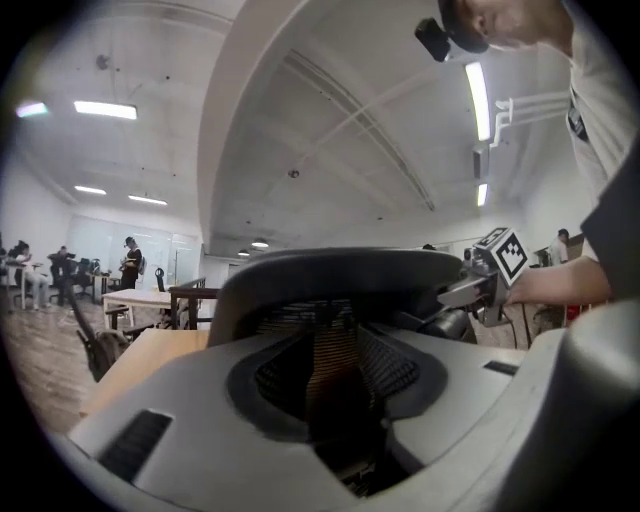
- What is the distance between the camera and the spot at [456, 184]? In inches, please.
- Approximately 120.3 inches.
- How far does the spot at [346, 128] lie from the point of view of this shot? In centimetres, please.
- The depth is 204.7 centimetres.
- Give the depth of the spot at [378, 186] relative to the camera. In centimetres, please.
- It's roughly 368.1 centimetres from the lens.
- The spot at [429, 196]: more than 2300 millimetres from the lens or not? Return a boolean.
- True
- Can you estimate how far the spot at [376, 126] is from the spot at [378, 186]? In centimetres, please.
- It's about 198.9 centimetres.
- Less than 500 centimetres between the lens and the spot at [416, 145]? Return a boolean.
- True
